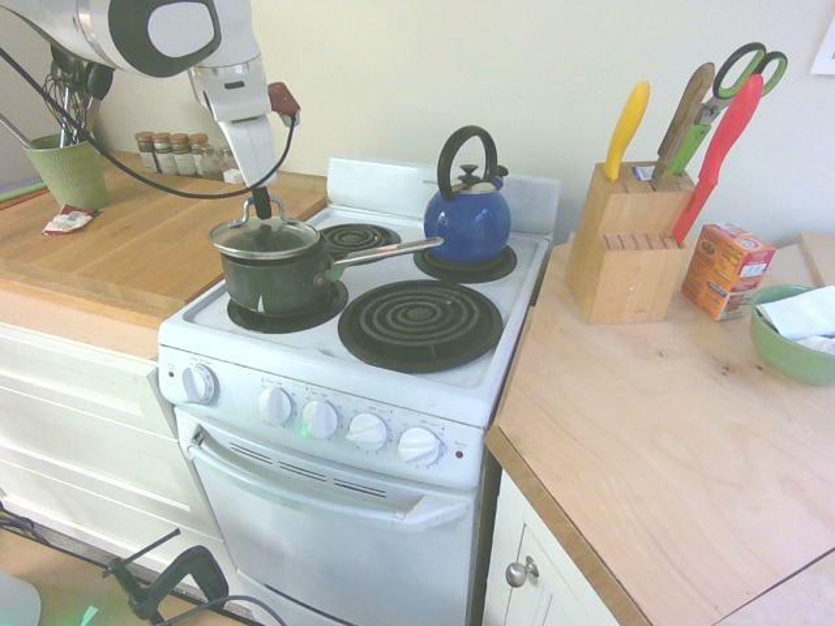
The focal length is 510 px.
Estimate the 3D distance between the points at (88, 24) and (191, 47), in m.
0.09
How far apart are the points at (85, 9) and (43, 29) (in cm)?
8.5
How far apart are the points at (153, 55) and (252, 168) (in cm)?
14.4
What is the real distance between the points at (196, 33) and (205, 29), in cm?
1.2
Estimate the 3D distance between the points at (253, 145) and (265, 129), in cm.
2.2
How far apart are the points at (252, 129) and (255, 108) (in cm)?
2.2
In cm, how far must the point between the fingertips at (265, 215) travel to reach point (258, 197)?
4.0
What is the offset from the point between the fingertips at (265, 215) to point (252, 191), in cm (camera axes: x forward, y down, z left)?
-4.8, -2.4, 0.3
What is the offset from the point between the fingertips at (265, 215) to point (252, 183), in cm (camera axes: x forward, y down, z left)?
-14.2, -1.1, -2.7
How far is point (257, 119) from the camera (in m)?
0.57
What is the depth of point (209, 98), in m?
0.55
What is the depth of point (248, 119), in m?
0.57
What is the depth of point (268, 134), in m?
0.57
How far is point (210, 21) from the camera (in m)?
0.50
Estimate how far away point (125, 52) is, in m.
0.47
